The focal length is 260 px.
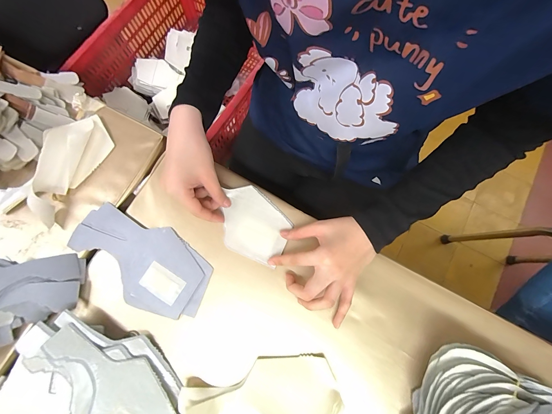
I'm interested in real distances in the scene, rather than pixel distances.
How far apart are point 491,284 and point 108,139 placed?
1284mm

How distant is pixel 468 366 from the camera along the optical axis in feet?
0.96

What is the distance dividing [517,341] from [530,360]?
2.2cm

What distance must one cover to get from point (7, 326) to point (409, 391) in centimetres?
49.9

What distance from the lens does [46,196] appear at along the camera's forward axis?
0.38 m

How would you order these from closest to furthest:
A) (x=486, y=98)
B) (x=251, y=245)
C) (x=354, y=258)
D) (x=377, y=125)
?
(x=486, y=98) → (x=377, y=125) → (x=354, y=258) → (x=251, y=245)

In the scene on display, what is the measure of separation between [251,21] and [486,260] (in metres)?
1.21

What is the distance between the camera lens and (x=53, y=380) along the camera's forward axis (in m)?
0.30

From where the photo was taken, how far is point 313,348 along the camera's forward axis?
33.8 centimetres

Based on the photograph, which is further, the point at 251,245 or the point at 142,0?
the point at 142,0

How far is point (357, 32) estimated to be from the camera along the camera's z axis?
23.9cm

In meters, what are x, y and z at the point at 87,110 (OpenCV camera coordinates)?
(-0.297, -0.151, 0.404)

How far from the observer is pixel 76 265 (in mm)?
349

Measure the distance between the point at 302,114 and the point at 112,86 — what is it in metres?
0.68

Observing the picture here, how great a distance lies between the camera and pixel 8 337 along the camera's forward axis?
0.32m

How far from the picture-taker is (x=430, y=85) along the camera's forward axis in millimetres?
212

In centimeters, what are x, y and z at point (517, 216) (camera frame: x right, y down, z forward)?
(96.3, 3.7, 102.8)

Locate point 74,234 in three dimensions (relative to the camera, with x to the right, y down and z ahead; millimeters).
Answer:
(-279, 39, 358)

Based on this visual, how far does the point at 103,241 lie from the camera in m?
0.36

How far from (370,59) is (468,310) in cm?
33.9

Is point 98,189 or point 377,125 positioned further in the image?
point 98,189

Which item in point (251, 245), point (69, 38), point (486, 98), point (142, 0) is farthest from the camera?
point (69, 38)
